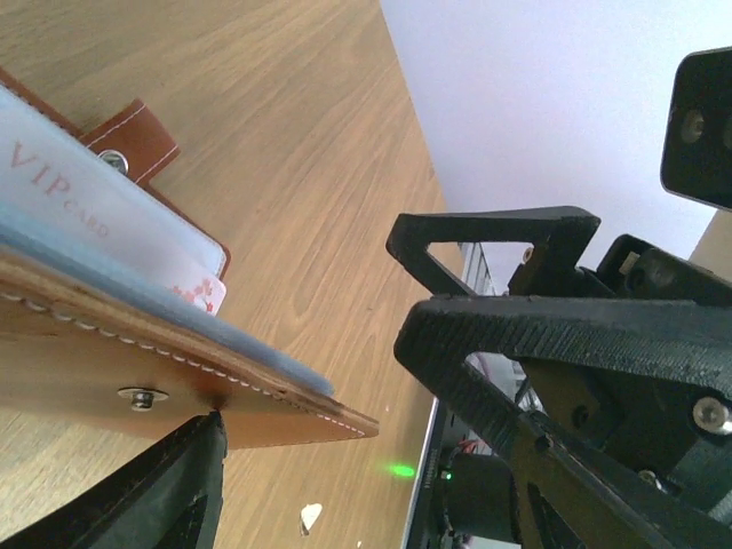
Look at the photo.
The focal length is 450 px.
dist point [337, 105] to point [722, 162]?
[A] 44 millimeters
[B] 20 millimeters
[C] 212 millimeters
[D] 97 millimeters
C
What distance separates point [337, 105] from the camera?
[A] 108 millimeters
[B] 285 millimeters
[C] 66 millimeters
[D] 175 millimeters
B
what depth is point [599, 80] at
[A] 634 millimeters
[B] 386 millimeters
B
